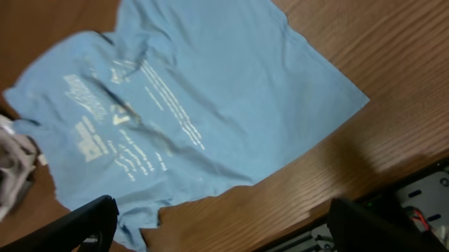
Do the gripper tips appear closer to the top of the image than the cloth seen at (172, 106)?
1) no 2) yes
1
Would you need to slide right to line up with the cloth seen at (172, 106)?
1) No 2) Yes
1
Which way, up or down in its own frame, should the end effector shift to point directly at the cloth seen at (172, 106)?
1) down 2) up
1
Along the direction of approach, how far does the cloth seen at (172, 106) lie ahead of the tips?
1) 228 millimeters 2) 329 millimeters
2
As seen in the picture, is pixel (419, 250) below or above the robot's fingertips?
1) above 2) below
2
